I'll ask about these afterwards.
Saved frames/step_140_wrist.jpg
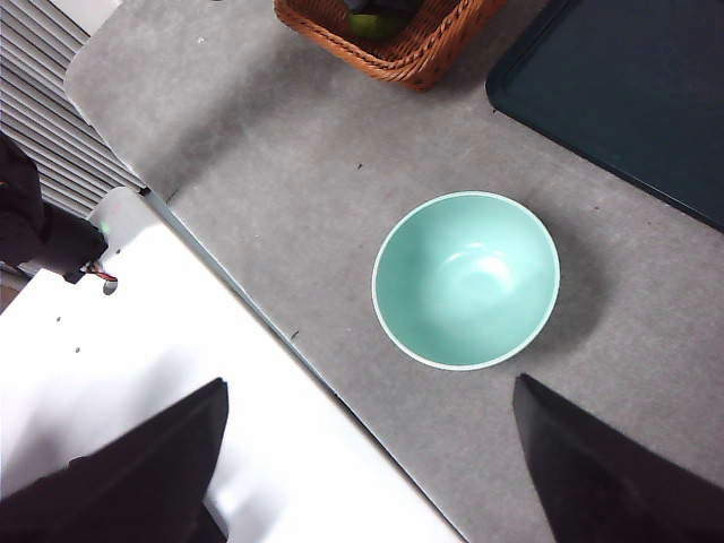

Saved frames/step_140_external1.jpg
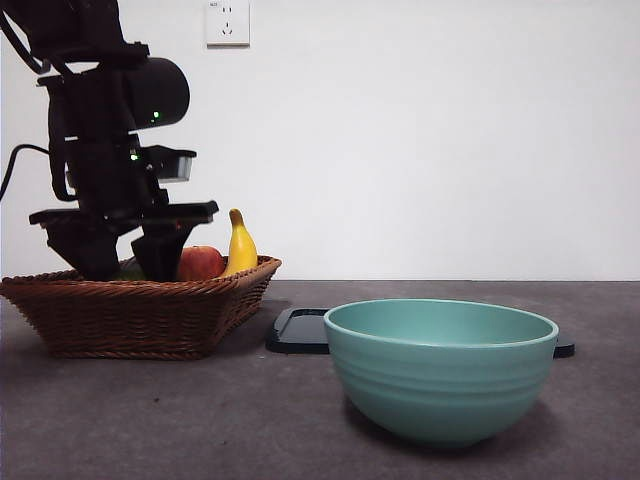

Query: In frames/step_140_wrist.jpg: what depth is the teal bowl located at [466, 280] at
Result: 37.4 cm
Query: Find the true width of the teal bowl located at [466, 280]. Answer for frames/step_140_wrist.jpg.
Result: 11.9 cm
